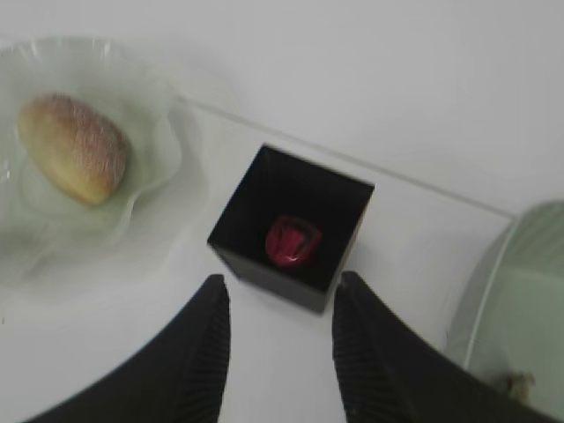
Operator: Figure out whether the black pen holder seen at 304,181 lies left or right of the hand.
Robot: right
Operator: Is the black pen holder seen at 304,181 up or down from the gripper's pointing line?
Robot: down
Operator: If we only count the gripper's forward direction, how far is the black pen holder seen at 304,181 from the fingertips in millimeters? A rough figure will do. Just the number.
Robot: 155
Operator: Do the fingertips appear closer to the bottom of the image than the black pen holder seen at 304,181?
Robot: yes
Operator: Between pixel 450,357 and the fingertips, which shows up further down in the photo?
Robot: pixel 450,357
